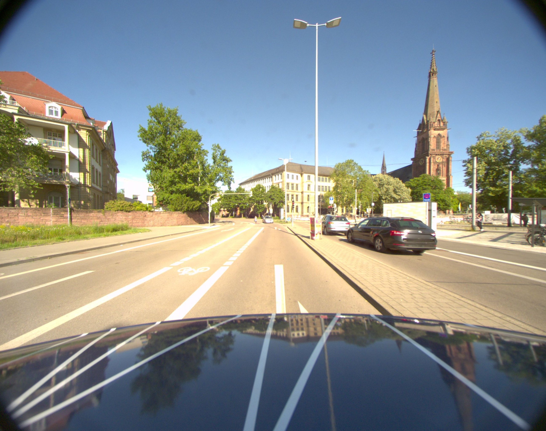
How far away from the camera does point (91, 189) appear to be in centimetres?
3045

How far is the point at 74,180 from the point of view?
29.0 metres

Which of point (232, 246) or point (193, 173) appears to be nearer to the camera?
point (232, 246)

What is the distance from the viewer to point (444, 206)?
75845mm

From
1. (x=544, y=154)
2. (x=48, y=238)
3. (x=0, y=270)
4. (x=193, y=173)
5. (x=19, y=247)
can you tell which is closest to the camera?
(x=0, y=270)

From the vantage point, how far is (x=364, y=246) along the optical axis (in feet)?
33.3

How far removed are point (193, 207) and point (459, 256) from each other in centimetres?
3194

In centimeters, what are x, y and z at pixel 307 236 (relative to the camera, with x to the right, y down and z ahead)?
(242, 134, 1407)

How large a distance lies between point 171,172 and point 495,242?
119 ft

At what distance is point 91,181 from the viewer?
99.8ft

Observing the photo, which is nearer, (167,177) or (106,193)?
(167,177)

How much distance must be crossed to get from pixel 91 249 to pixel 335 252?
490 inches

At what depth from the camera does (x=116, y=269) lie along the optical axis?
21.1 ft

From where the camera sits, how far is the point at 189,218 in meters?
32.8

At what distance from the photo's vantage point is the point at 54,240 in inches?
441

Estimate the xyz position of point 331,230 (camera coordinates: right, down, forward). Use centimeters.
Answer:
(418, 89, 1386)

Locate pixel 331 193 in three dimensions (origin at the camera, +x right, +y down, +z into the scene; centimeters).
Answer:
(2050, -853, 6888)

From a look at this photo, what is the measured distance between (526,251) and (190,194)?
3505 cm

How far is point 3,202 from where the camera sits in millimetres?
27285

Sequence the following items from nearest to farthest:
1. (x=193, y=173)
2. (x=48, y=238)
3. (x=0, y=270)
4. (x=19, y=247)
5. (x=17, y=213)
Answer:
1. (x=0, y=270)
2. (x=19, y=247)
3. (x=48, y=238)
4. (x=17, y=213)
5. (x=193, y=173)

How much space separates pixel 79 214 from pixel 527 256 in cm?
3383

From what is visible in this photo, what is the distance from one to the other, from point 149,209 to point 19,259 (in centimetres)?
1969

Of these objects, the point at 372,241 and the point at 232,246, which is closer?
the point at 372,241
